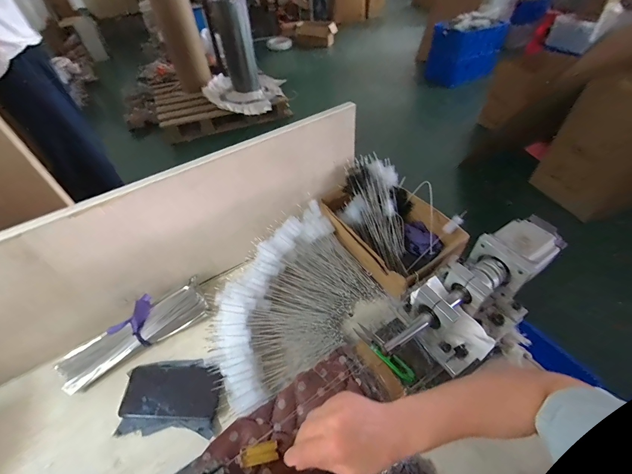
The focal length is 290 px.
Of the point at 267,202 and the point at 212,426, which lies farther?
the point at 267,202

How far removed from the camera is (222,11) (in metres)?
2.211

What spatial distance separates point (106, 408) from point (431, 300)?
0.559m

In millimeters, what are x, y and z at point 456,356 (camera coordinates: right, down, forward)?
(214, 183, 448)

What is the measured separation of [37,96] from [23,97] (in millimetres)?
50

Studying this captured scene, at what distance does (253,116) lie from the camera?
2.662 metres

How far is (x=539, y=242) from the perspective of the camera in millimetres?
460

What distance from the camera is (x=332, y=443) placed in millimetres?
286

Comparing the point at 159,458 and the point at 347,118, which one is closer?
the point at 159,458

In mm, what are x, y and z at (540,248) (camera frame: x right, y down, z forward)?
(348, 17, 455)

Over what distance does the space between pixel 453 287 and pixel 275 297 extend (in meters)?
0.317

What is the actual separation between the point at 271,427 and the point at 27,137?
171.9 centimetres

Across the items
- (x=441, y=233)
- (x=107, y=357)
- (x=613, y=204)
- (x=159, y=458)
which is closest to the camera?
(x=159, y=458)

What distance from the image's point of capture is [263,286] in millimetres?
575

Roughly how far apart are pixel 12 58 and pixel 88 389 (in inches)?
58.19

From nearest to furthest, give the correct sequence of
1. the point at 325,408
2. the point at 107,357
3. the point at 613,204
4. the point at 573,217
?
the point at 325,408, the point at 107,357, the point at 613,204, the point at 573,217

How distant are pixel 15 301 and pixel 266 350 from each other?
0.402m

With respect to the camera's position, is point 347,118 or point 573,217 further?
point 573,217

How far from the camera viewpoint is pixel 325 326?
21.97 inches

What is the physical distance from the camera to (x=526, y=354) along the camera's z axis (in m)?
0.508

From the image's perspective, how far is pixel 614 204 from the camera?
1.158 metres

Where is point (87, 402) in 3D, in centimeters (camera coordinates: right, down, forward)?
(-39.4, 28.5, 50.5)

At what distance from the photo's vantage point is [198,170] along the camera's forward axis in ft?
1.653
